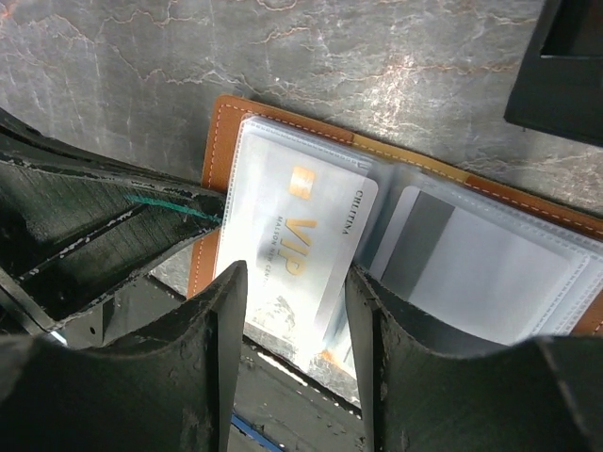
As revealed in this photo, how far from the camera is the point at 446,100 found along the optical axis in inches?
4.89

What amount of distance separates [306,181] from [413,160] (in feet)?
0.129

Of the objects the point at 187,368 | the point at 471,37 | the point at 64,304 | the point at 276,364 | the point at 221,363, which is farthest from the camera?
the point at 276,364

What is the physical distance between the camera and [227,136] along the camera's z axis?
0.153 metres

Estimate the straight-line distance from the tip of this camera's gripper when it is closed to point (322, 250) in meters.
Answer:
0.016

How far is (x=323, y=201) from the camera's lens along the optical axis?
0.136 m

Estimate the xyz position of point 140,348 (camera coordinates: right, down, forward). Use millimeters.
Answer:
(-29, 22, 68)

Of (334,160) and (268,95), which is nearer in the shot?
(334,160)

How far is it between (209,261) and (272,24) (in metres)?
0.107

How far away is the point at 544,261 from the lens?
0.110 metres

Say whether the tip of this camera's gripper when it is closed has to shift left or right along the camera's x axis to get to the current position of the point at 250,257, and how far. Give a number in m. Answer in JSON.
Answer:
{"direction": "left", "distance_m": 0.019}

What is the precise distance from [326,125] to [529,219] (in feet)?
0.253

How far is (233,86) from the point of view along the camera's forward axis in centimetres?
16.2

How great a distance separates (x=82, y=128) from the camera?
22.1cm

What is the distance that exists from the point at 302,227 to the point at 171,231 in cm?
5.5

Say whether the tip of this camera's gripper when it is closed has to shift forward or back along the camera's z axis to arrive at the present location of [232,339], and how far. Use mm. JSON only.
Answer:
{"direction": "back", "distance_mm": 41}

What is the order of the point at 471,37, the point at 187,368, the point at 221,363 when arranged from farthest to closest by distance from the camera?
the point at 471,37
the point at 221,363
the point at 187,368

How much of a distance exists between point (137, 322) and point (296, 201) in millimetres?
173

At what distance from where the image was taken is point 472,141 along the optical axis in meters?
0.124

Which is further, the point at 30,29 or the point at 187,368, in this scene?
the point at 30,29

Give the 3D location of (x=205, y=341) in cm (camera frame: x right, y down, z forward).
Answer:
(-2.1, 2.5, 8.1)

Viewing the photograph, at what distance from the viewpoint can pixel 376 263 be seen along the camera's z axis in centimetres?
13.9

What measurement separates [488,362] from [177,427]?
5.4cm

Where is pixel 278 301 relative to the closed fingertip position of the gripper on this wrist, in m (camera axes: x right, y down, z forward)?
(-0.007, 0.014, 0.010)

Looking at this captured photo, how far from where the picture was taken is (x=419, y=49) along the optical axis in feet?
0.405

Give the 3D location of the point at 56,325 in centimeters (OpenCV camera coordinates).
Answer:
(-9.1, 3.7, 13.7)

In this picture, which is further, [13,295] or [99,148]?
[99,148]
